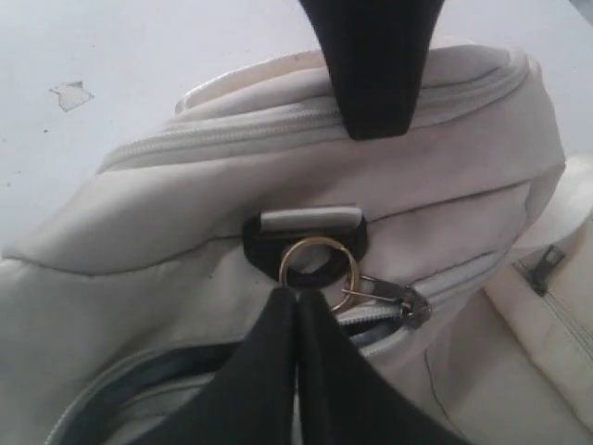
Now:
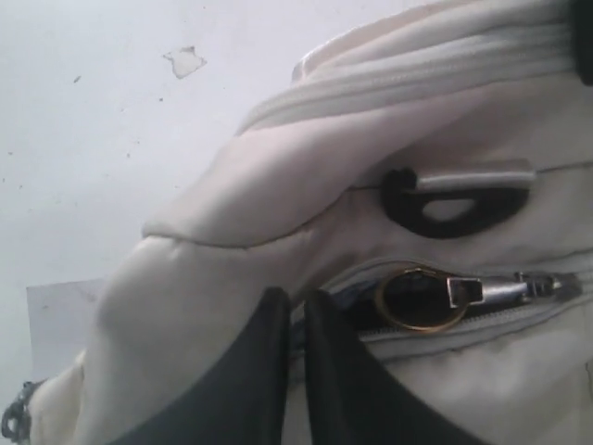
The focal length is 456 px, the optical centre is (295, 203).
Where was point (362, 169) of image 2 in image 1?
[209, 206]
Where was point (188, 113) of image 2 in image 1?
[74, 145]
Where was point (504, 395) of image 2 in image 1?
hidden
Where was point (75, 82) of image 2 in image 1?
out of view
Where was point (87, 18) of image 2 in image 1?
out of view
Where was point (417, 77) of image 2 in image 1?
[251, 134]
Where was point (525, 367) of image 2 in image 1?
hidden
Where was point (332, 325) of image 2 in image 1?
on the gripper
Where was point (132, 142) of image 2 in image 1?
[13, 171]
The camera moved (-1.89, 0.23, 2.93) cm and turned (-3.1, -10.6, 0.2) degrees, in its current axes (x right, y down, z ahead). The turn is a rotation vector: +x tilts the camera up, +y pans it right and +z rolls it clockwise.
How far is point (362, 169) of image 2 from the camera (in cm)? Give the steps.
Same point in image 1: (209, 206)
Lens distortion: small
Corrected for the turn = (209, 206) rotated by (3.1, 10.6, -0.2) degrees = (294, 182)
Shift in x = 294 − 362 = -68 px
Pixels from centre = 294 − 295 = -1 px
Depth = (focal length × move right − pixels from centre × move ahead) ÷ shift = (456 × (-1.89) − (-1) × 2.93) ÷ (-68) = (-861.84 − (-2.93)) ÷ (-68) = -858.91 ÷ (-68) = 12.6 cm
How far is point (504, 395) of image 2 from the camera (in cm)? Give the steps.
Same point in image 1: hidden, so can't triangulate
Estimated depth ≈ 12.8 cm
